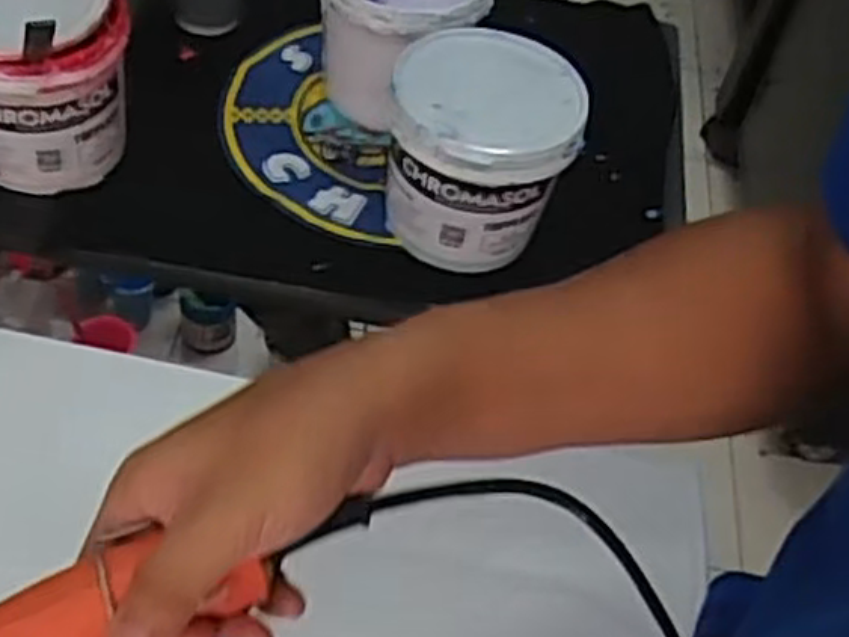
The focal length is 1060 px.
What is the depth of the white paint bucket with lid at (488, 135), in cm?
72.0
